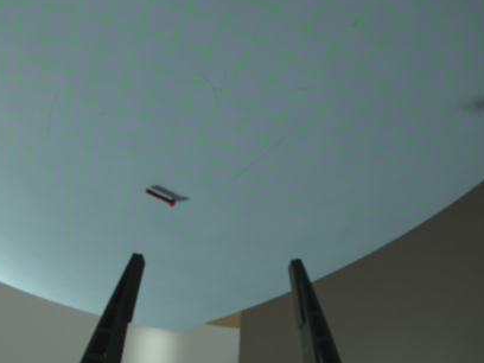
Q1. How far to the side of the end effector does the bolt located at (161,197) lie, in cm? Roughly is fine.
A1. Left 5 centimetres.

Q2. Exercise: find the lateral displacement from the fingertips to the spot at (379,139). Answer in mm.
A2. Right 103 millimetres.

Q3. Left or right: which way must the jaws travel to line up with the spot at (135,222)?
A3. Left.

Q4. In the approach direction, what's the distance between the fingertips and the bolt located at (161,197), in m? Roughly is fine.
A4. 0.09 metres.

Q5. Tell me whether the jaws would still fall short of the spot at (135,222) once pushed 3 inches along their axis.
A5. Yes.

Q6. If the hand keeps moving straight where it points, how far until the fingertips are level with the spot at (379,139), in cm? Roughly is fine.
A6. 7 centimetres.

